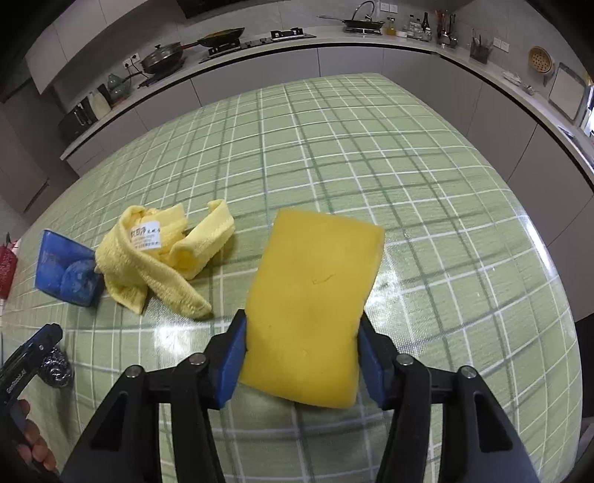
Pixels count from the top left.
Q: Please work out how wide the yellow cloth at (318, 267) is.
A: I'd put it at 5.7 cm.
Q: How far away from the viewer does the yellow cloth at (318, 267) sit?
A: Roughly 11.2 cm from the viewpoint.
